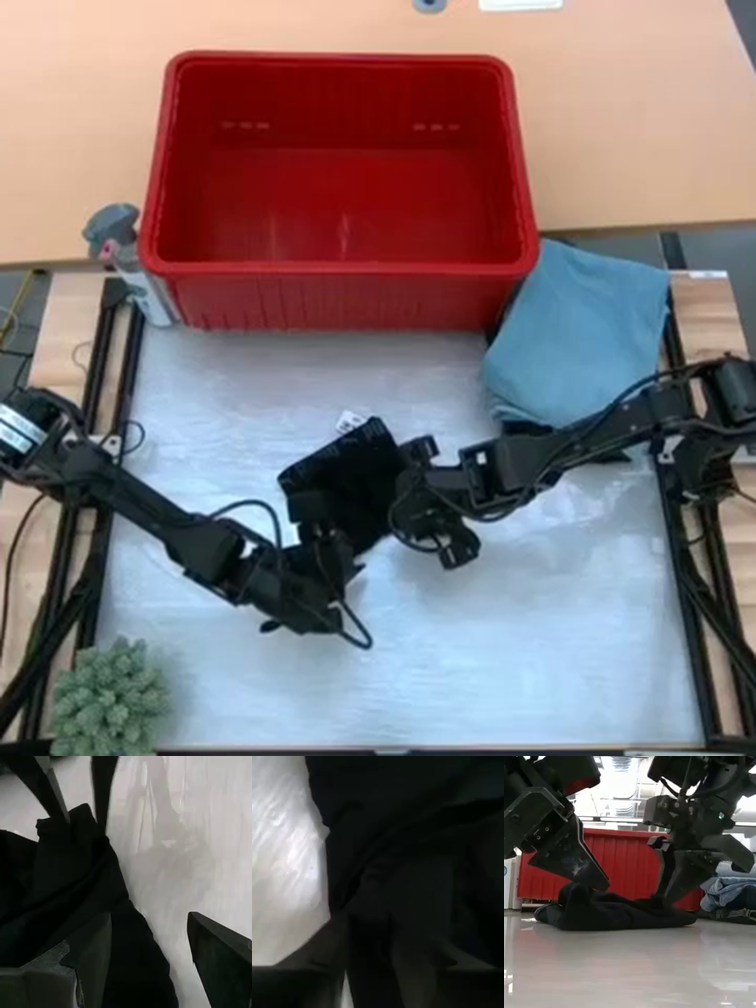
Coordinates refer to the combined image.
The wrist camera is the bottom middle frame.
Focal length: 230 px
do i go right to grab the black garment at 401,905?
Yes.

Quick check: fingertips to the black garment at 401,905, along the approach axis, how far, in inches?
1.1in.

